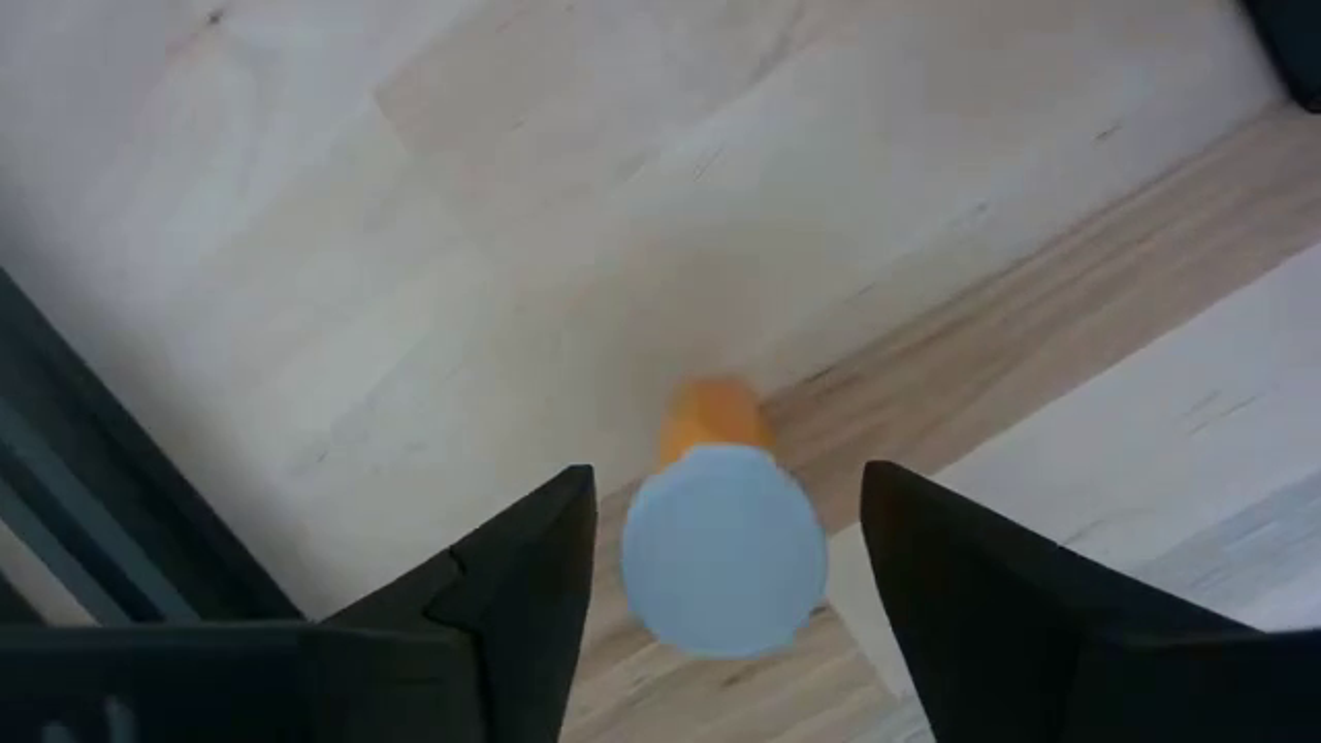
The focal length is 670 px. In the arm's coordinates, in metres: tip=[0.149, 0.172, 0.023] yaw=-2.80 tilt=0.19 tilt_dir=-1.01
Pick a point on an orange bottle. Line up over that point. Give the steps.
Orange bottle: at (719, 525)
Going straight down, the gripper lands at: (729, 494)
Error right in the image: about -0.002 m
Error up in the image: about 0.005 m (measured in the arm's xy plane; from this camera angle, the point appears below the landing spot)
Image right, in the arm's axes = (cos(yaw), sin(yaw)) = (cos(-2.80), sin(-2.80)) = (-0.942, -0.335)
Image up, in the arm's axes = (-sin(yaw), cos(yaw)) = (0.335, -0.942)
Move = error right * image right + error up * image up = -0.002 * (-0.942, -0.335) + 0.005 * (0.335, -0.942) = (0.004, -0.004) m
Target = tip + move = (0.149, 0.172) + (0.004, -0.004) = (0.153, 0.168) m
Distance to move = sqrt(0.004^2 + (-0.004)^2) = 0.006 m
Lined up already (within 0.02 m)? 0.006 < 0.02, so yes
